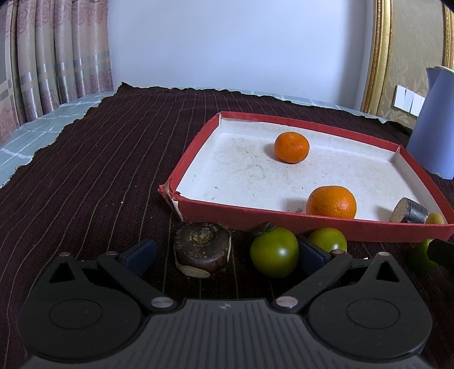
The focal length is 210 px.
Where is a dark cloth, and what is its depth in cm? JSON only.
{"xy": [85, 197], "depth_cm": 18.9}
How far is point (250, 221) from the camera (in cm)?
15.1
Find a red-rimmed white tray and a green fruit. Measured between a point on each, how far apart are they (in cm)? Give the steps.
Red-rimmed white tray: pixel (229, 180), depth ≈ 22.2 cm
Green fruit: pixel (275, 251), depth ≈ 11.6 cm
Offset across the image ≈ 5.1 cm
Depth offset = 22.2 - 11.6 = 10.6 cm
Total distance = √(offset across the image² + depth offset²) = √(5.1² + 10.6²) = 11.8 cm
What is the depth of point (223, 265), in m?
0.131
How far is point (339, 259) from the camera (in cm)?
8.3
